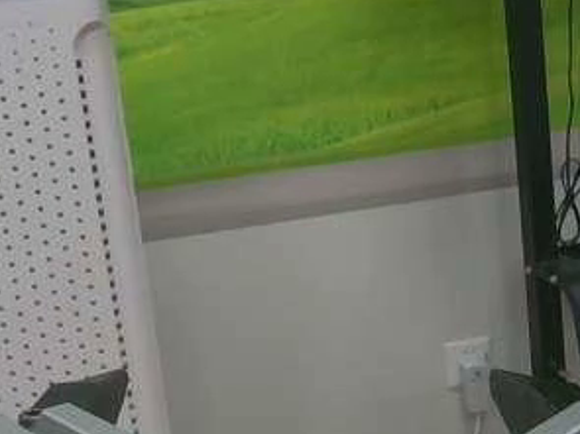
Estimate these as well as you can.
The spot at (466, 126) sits 1.30 m from the camera.
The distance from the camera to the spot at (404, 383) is 1.35 m.
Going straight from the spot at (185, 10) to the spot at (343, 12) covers 0.25 m.
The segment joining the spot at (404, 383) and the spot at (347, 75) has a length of 0.54 m.
